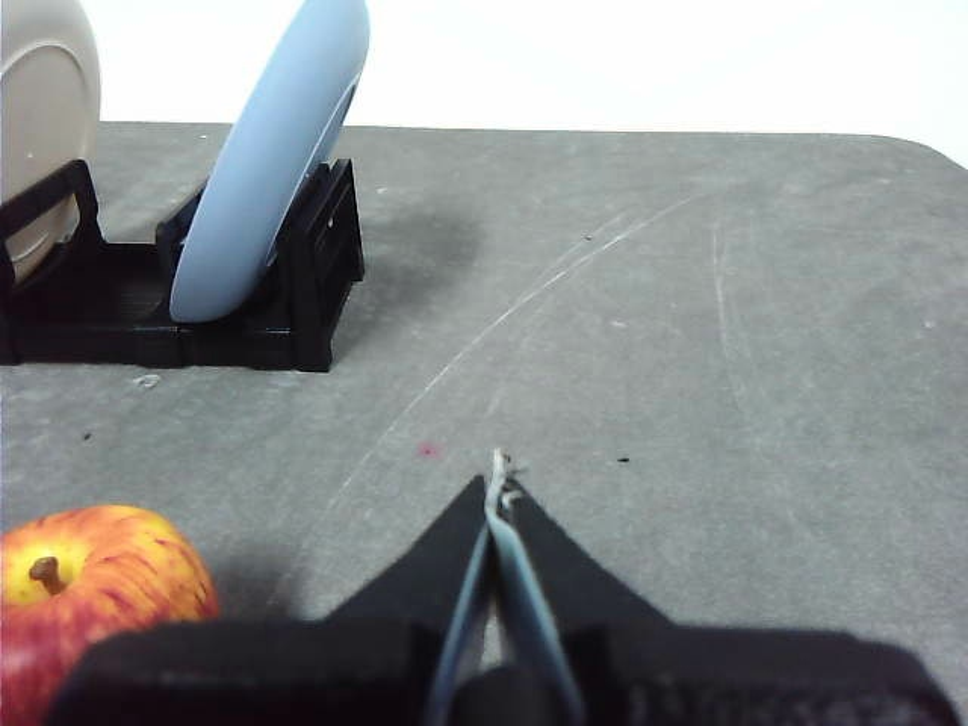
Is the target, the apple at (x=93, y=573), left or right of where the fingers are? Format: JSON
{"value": "left"}
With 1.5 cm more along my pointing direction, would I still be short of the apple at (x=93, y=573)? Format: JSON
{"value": true}
